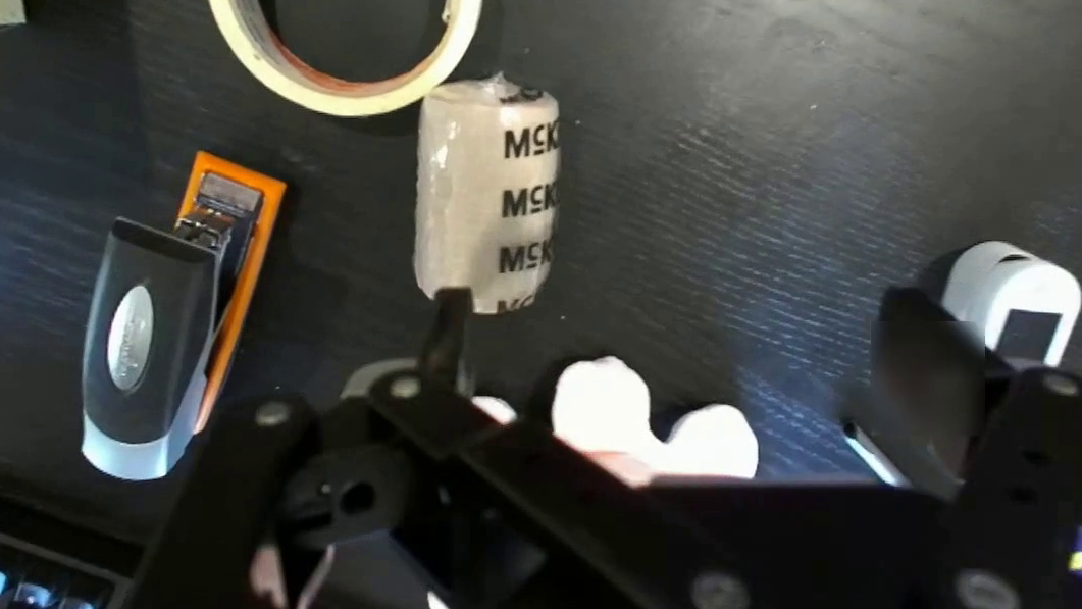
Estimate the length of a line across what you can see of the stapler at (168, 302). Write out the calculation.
Real size: about 12.5 cm
Endpoints: (115, 476), (214, 157)
Apparent size = sqrt((214 - 115)^2 + (476 - 157)^2) = 334 px
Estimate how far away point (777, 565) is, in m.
0.082
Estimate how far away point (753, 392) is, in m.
0.345
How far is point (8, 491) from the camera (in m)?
0.346
